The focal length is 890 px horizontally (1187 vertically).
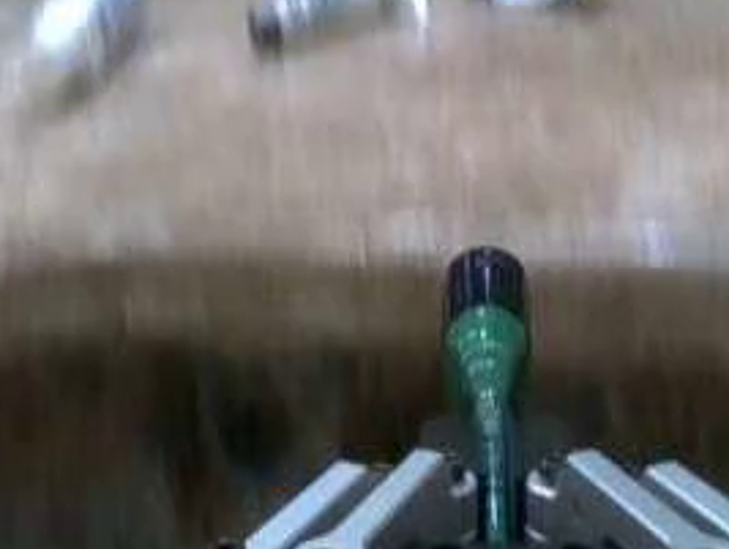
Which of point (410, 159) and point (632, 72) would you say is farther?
point (632, 72)

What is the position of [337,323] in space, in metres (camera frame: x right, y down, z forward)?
(-0.009, 0.013, 0.335)

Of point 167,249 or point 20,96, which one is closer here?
point 167,249

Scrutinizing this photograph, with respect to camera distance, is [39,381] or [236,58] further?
[236,58]

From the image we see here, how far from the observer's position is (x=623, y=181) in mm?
335

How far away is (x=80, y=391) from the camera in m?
0.373

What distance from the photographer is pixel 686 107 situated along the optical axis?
38.9cm

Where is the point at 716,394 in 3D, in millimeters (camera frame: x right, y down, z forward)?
(125, 32, 310)

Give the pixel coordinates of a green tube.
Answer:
[484, 370]

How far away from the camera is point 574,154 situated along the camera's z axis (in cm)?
36.1

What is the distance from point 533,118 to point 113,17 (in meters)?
0.262

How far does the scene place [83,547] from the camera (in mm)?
402

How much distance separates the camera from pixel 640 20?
0.501m

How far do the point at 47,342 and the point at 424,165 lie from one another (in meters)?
0.158

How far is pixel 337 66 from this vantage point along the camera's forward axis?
19.17 inches

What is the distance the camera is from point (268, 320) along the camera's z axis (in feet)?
1.129

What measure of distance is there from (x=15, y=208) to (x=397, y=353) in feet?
0.550

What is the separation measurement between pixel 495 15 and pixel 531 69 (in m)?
0.103
